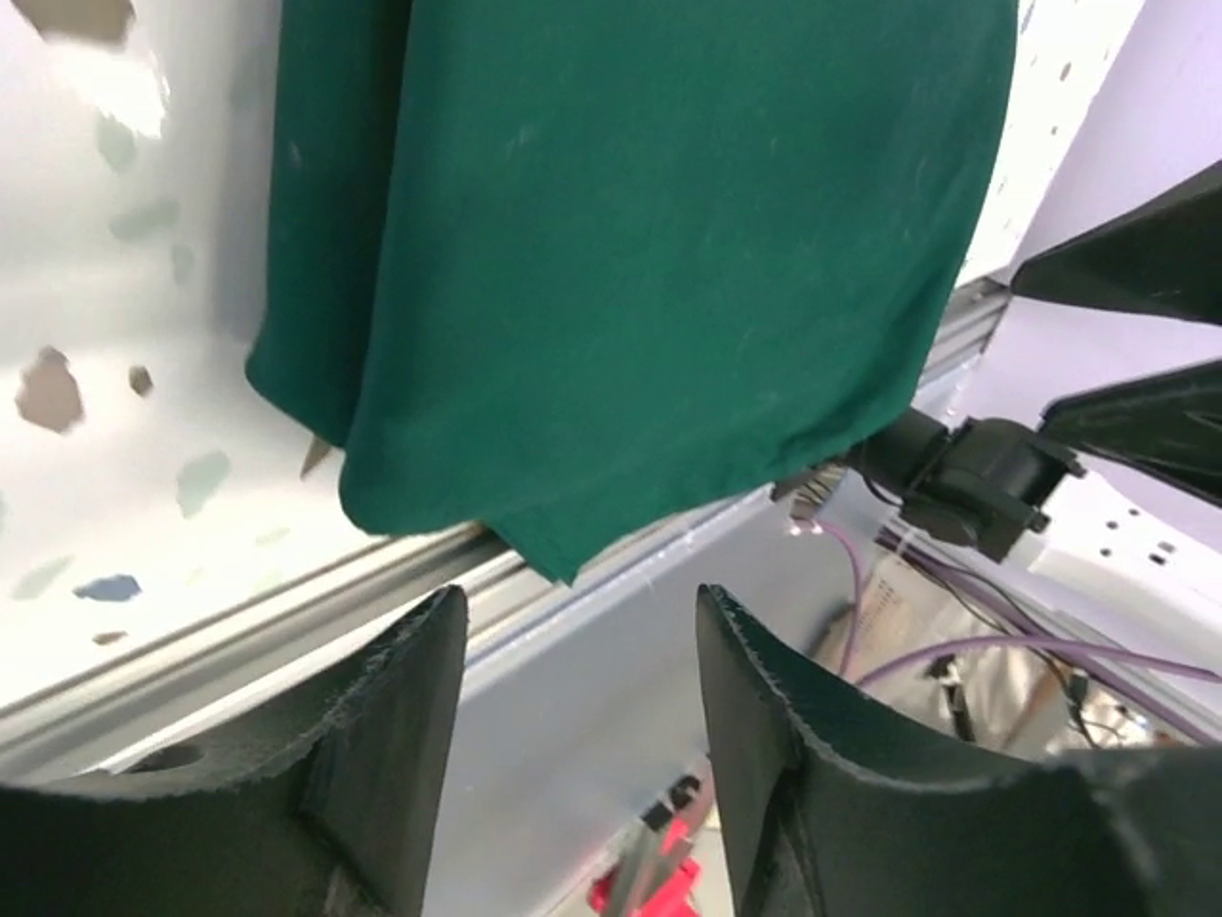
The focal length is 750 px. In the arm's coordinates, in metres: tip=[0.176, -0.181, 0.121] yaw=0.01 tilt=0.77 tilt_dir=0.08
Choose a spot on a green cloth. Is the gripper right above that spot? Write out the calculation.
Green cloth: at (642, 276)
Spot straight below the gripper: (420, 443)
Offset right in the image ~ 0.074 m
Offset up in the image ~ 0.014 m
Image right, in the arm's axes = (cos(yaw), sin(yaw)) = (cos(0.01), sin(0.01)) = (1.000, 0.010)
Image up, in the arm's axes = (-sin(yaw), cos(yaw)) = (-0.010, 1.000)
Move = offset right * image right + offset up * image up = 0.074 * (1.000, 0.010) + 0.014 * (-0.010, 1.000) = (0.074, 0.015) m
New position = tip + move = (0.176, -0.181) + (0.074, 0.015) = (0.250, -0.166) m
Length of the move = sqrt(0.074**2 + 0.015**2) = 0.076 m
Lined up (within 0.02 m)? 0.076 >= 0.02, so no
